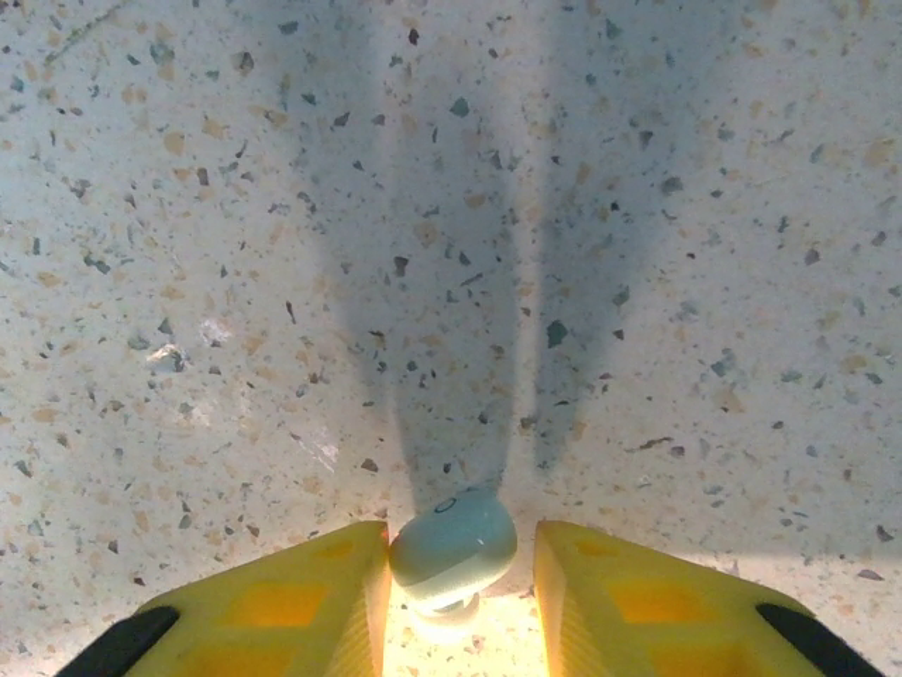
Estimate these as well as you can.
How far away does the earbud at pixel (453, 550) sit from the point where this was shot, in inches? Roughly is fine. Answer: Estimated at 3 inches.
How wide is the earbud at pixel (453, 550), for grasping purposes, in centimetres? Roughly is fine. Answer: Somewhere near 2 centimetres.
